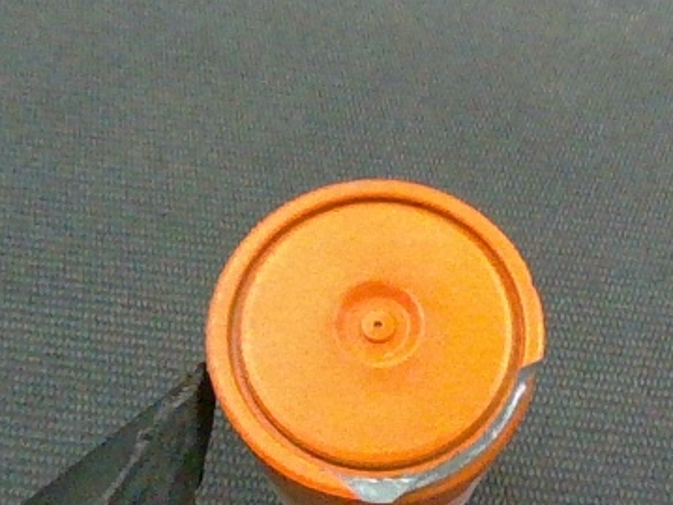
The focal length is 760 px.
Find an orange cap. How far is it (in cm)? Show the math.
Pixel: (373, 325)
Endpoints: (214, 384), (528, 272)
Size in pixels = √((528 − 214)² + (384 − 272)²) = 333 px
Actual size ≈ 4.2 cm
Distance from the camera = focal length × actual size ÷ size in pixels = 760 × 4.2 ÷ 333 = 9.6 cm
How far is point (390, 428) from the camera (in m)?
0.088
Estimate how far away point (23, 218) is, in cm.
19.4
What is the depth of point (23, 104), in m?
0.213
